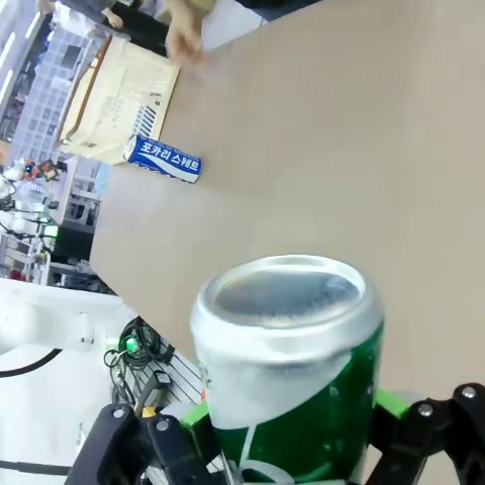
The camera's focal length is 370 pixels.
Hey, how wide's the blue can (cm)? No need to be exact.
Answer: 5 cm
